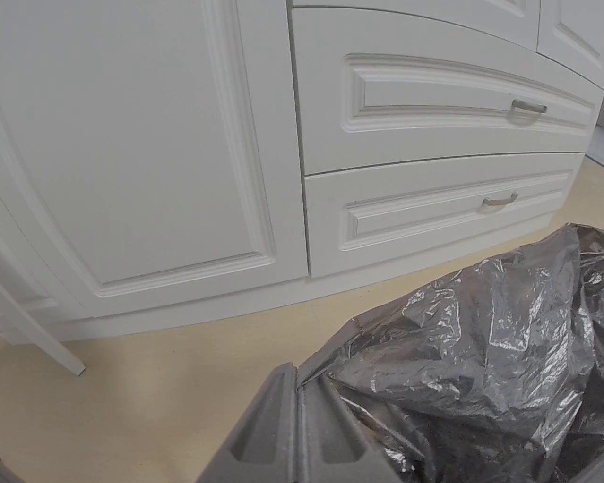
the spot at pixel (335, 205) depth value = 32.5 cm
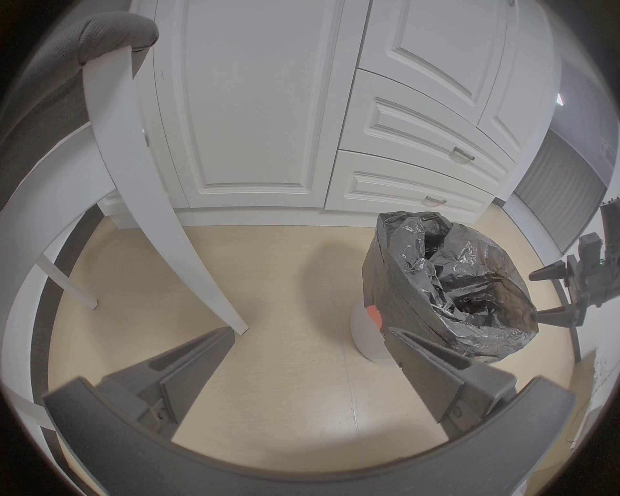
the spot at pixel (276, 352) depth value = 31.2 cm
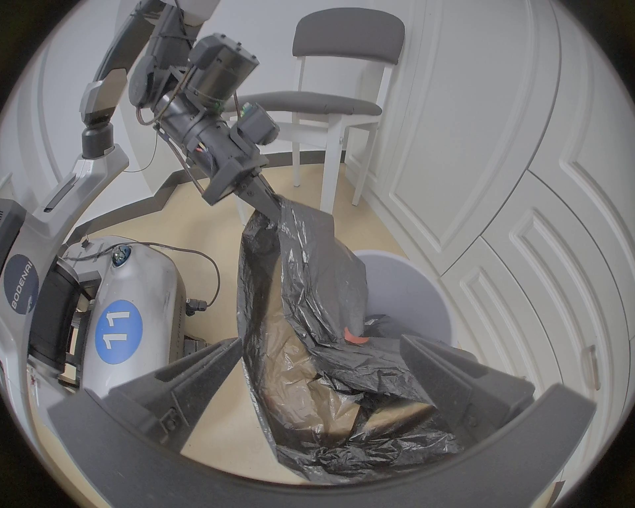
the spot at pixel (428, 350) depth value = 6.6 cm
